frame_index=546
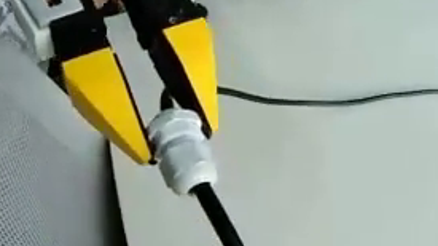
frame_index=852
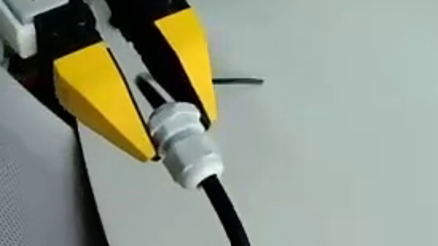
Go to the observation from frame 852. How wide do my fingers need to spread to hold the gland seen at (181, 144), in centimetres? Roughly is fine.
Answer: The gland seen at (181, 144): about 2 centimeters.
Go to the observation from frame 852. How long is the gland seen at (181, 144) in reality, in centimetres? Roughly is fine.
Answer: It's about 3 centimeters long.
